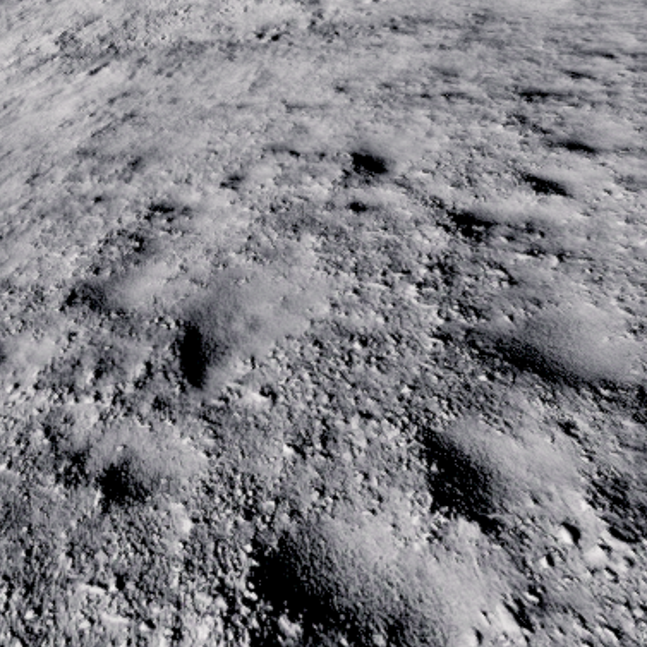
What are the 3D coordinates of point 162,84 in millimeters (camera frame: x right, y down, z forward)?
(-4061, -5989, 13638)

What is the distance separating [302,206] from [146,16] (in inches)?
788

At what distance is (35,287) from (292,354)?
3.43 m

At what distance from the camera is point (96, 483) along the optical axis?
341 cm

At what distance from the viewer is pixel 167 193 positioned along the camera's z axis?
7765 millimetres

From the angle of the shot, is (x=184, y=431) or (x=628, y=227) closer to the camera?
(x=184, y=431)

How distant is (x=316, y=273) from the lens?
520cm

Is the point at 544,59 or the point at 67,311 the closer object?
the point at 67,311

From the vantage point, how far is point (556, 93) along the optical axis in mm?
8311

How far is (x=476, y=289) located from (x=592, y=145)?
3.37 m

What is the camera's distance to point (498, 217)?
5603 mm

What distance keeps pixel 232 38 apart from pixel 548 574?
17.6m

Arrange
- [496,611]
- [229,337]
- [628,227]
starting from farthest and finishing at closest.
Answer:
1. [628,227]
2. [229,337]
3. [496,611]

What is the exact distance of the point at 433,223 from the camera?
18.7 feet

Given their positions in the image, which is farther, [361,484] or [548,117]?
[548,117]

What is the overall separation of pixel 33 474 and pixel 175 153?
682 centimetres

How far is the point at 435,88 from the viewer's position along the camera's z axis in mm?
9572

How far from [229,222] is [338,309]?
257 centimetres

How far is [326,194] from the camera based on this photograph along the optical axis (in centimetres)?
677

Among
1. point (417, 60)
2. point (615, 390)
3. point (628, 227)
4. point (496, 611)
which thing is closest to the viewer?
point (496, 611)

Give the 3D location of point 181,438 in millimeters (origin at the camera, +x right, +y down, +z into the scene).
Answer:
(-947, 761, 3623)

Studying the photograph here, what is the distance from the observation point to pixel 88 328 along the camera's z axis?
5000mm

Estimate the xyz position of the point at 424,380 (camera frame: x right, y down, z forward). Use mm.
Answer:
(683, 384, 3750)
